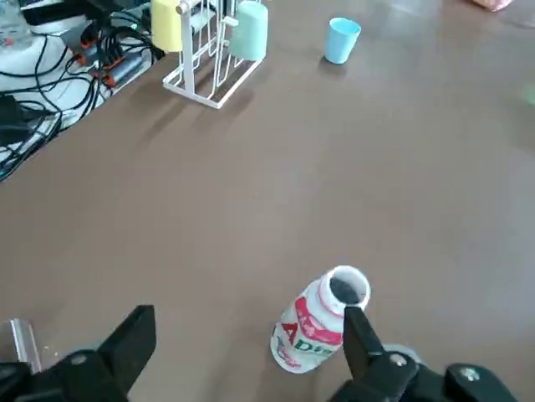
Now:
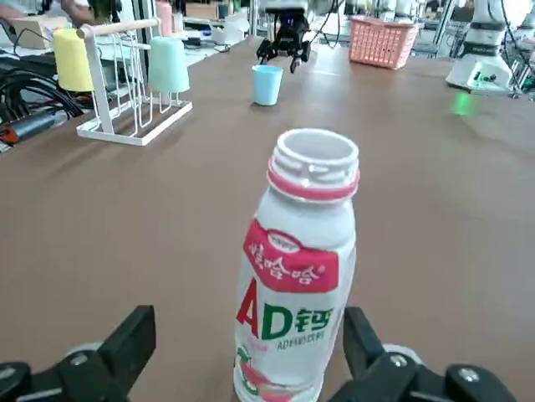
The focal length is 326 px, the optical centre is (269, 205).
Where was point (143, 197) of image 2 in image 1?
[218, 172]
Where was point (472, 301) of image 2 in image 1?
[444, 316]
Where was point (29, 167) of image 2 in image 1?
[129, 124]
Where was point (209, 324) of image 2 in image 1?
[259, 297]
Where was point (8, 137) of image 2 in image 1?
[109, 82]
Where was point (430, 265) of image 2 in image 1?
[426, 280]
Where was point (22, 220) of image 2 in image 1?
[132, 182]
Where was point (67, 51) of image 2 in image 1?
[163, 18]
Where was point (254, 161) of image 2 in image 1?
[311, 143]
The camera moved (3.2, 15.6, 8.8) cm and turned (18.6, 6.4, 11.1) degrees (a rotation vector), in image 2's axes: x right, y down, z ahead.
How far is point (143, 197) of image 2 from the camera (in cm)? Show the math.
Match in image 1: (218, 172)
Lens distortion: small
With the camera's turn undone = (218, 172) rotated by (-18.6, -6.4, -11.1) degrees = (183, 294)
Shift in y = 294 - 197 = 97 px
Pixels from centre = 294 - 205 = 89 px
Depth = (focal length * move down - pixels from centre * move ahead) / shift = (326 * 15.6 - 89 * 8.8) / 97 = (5085.6 - 783.2) / 97 = 4302.4 / 97 = 44.4 cm
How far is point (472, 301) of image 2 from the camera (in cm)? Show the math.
Match in image 1: (444, 316)
Lens distortion: small
With the camera's turn undone = (444, 316) rotated by (-18.6, -6.4, -11.1) degrees = (453, 402)
Shift in y = 402 - 301 = 101 px
Pixels from centre = 402 - 205 = 197 px
Depth = (focal length * move down - pixels from centre * move ahead) / shift = (326 * 15.6 - 197 * 8.8) / 101 = (5085.6 - 1733.6) / 101 = 3352 / 101 = 33.2 cm
